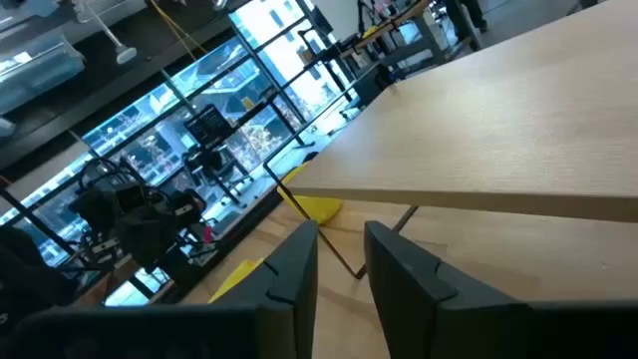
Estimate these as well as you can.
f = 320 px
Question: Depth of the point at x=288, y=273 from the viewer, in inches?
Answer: 2.7 in.

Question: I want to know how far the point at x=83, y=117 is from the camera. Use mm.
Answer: 3916 mm.

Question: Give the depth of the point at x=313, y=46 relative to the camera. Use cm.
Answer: 456.4 cm.

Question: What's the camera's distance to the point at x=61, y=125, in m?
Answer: 3.836 m.

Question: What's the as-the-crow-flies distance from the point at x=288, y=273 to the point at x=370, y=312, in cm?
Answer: 30.1 cm.

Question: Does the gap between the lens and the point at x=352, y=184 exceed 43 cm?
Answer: No.

